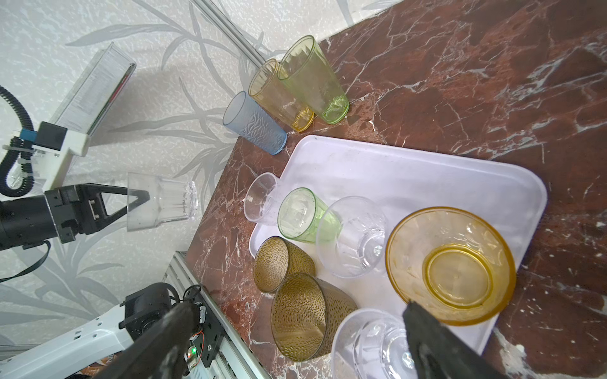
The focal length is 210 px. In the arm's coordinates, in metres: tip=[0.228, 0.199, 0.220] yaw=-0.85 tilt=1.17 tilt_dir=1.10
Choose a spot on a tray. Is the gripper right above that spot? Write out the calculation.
Tray: pixel (407, 179)
Spot straight below the gripper: (425, 326)
Gap right in the picture ≈ 0.027 m (measured parallel to the ground, though from here the point appears left of the landing spot)
Gap up in the picture ≈ 0.165 m
Picture right, in the arm's axes = (cos(yaw), sin(yaw)) = (cos(-0.85), sin(-0.85)) = (0.660, -0.751)
Picture up, in the arm's axes = (-sin(yaw), cos(yaw)) = (0.751, 0.660)
Move = gap right × picture right + gap up × picture up = 0.027 × (0.660, -0.751) + 0.165 × (0.751, 0.660) = (0.142, 0.089) m
New position = tip + move = (0.228, 0.199) + (0.142, 0.089) = (0.370, 0.288) m
Length of the move = √(0.142² + 0.089²) = 0.168 m
Lined up (within 0.02 m)? 0.168 ≥ 0.02, so no
